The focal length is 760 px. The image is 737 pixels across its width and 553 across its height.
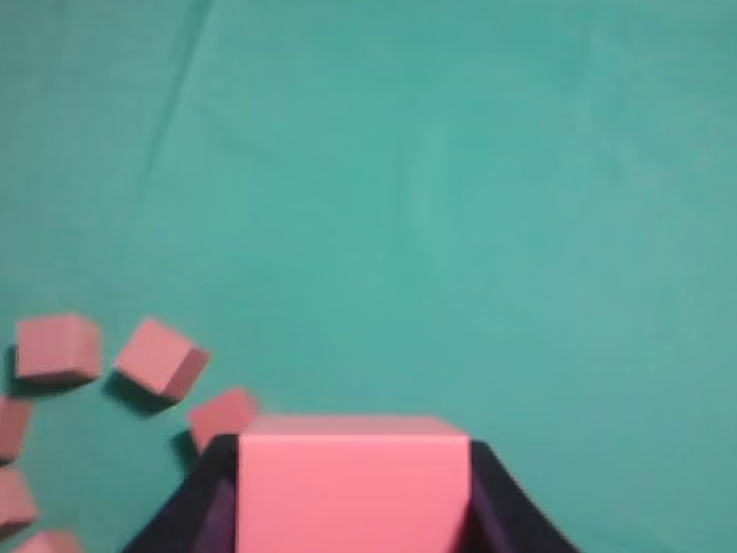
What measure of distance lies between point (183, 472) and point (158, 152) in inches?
7.54

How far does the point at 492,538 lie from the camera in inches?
3.52

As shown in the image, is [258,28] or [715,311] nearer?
[715,311]

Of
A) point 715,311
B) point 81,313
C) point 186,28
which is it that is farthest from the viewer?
point 186,28

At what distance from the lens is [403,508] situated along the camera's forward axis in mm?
102

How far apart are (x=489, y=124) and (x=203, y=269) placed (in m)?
0.18

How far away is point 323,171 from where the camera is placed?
1.454ft

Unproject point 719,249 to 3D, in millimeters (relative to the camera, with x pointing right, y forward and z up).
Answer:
(179, 397, 14)

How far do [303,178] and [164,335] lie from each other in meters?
0.12

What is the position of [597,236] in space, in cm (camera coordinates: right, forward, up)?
(12.1, 40.8, 2.1)

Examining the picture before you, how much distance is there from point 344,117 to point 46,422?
0.781 ft

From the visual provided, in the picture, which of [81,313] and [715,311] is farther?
[81,313]

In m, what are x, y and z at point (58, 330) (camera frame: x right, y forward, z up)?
(-0.159, 0.393, -0.028)

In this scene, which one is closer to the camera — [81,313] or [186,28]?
[81,313]

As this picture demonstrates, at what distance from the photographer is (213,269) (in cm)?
43.4

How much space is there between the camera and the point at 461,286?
0.41 metres

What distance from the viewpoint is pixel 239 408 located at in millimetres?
376

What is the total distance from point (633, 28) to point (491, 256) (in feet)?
0.53

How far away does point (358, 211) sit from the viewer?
0.43 meters

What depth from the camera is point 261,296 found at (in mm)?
425

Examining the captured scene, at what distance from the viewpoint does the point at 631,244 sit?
0.40 m

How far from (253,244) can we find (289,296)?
0.126 feet

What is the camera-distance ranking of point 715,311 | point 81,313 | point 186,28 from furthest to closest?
1. point 186,28
2. point 81,313
3. point 715,311
